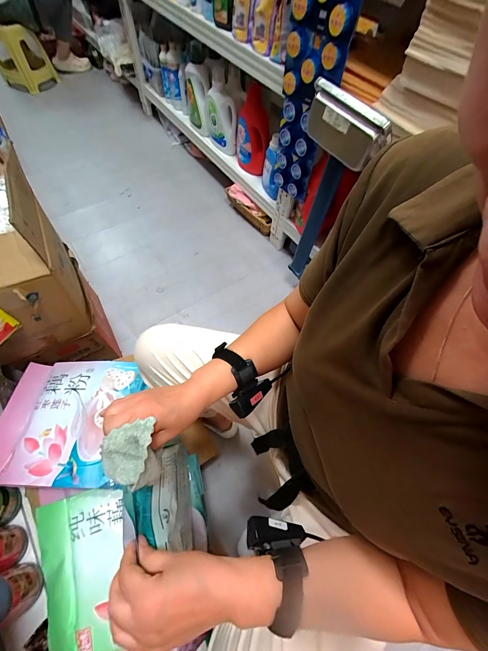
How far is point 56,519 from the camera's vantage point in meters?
0.548

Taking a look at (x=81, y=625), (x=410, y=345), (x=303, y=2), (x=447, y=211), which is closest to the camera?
(x=447, y=211)

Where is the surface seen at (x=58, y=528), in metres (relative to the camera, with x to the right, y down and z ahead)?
(-0.362, 0.397, 0.543)

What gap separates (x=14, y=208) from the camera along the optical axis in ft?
1.735

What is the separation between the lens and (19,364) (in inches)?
28.93

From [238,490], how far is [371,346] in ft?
2.663

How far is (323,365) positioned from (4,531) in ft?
2.477

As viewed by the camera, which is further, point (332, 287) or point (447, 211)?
point (332, 287)

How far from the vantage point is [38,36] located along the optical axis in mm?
1401

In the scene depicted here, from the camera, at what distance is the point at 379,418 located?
0.765ft

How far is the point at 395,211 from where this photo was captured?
0.219 meters

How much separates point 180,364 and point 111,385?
21.6 centimetres

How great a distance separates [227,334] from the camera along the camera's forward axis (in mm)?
618

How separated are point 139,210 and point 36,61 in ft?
3.446

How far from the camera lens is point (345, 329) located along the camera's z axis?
10.39 inches

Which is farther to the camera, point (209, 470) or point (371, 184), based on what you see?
point (209, 470)

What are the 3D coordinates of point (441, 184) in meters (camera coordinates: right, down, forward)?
(0.142, -0.102, 0.201)

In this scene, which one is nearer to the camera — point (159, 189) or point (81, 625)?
point (81, 625)

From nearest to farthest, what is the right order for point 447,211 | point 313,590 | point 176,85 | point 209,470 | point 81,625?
point 447,211 → point 313,590 → point 81,625 → point 209,470 → point 176,85

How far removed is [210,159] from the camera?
1.400 meters

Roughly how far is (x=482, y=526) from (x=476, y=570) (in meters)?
0.033

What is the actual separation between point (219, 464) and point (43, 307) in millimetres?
658

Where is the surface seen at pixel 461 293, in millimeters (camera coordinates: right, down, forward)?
(146, -21, 187)
